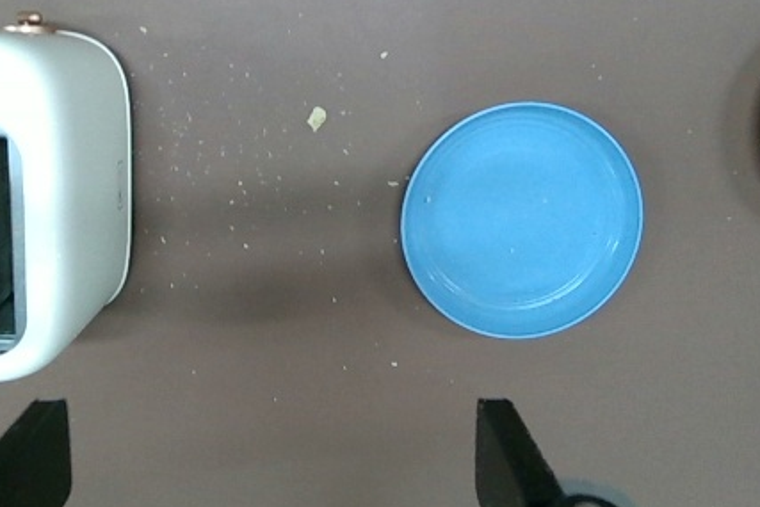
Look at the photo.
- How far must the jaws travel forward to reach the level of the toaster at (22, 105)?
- 25.1 centimeters
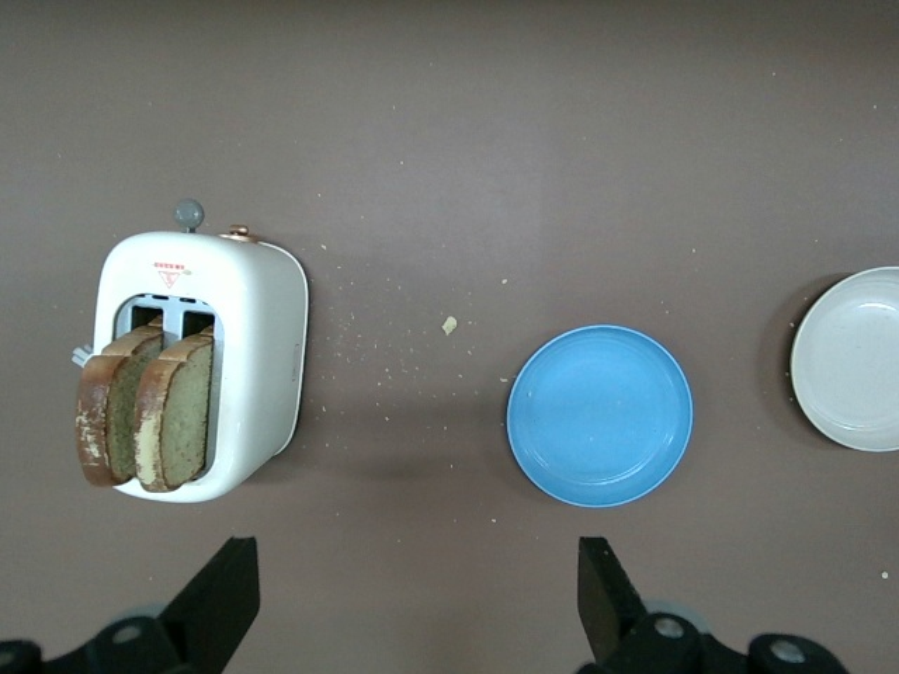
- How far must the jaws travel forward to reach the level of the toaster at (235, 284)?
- 27.3 centimeters
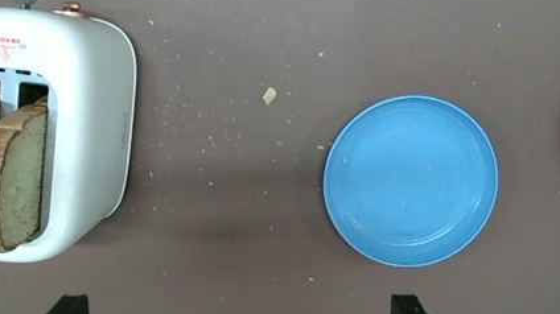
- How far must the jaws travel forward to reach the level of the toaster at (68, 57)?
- 27.3 centimeters
